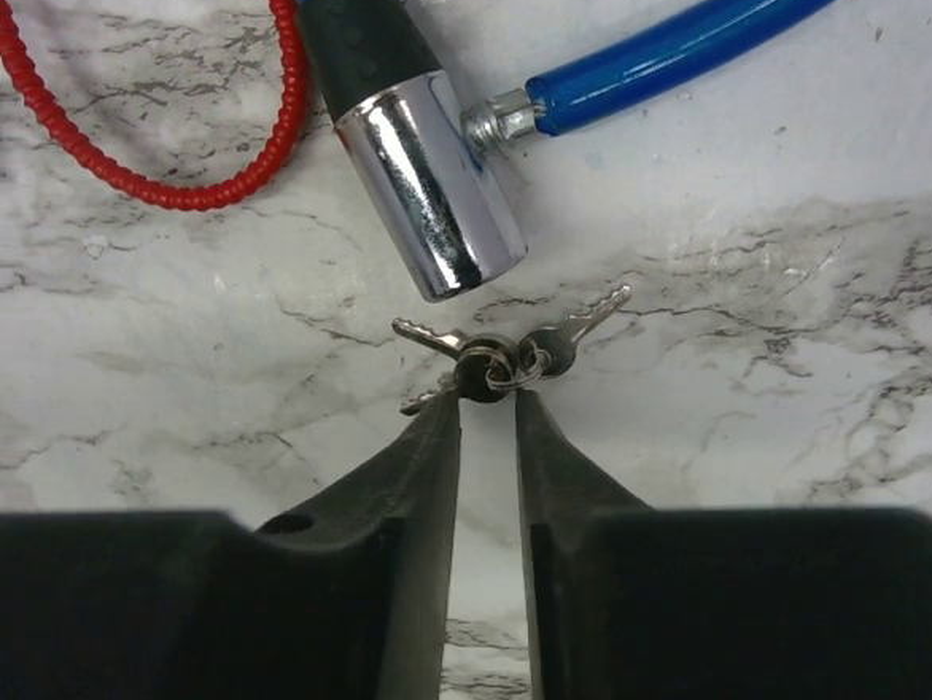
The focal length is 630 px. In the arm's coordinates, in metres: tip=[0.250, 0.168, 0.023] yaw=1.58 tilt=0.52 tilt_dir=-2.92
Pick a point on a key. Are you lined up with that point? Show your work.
Key: at (549, 347)
Where the gripper would land: (494, 383)
Gap right in the picture: about 0.014 m
Gap up in the picture: about 0.012 m
Picture right, in the arm's axes = (cos(yaw), sin(yaw)) = (cos(1.58), sin(1.58)) = (-0.009, 1.000)
Picture up, in the arm's axes = (-sin(yaw), cos(yaw)) = (-1.000, -0.009)
Move = gap right * picture right + gap up * picture up = 0.014 * (-0.009, 1.000) + 0.012 * (-1.000, -0.009) = (-0.012, 0.014) m
Target = tip + move = (0.250, 0.168) + (-0.012, 0.014) = (0.238, 0.182) m
Length of the move = sqrt((-0.012)^2 + 0.014^2) = 0.018 m
Lined up (within 0.02 m)? 0.018 < 0.02, so yes
